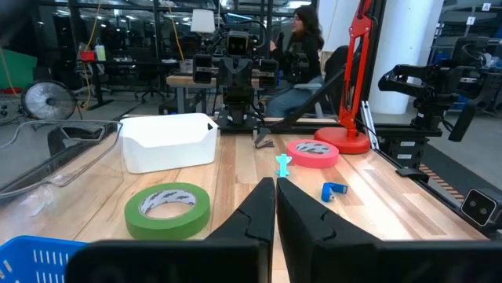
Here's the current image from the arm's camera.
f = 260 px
Q1. What's the sideways correction so the jaws line up with the blue basket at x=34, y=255?
A1. 226 mm to the left

Q2. If I want the fingers aimed exactly at the green tape roll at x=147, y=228, how do I shift them without going forward?
A2. 144 mm to the left, 154 mm down

Q3. Would the hand remain short of the blue basket following a 40 mm forward move along its axis? Write 1 for yes and 0 for no.
A3. 1

Q4. how far in front of the tool tip is the green tape roll, along the approach
A4. around 167 mm

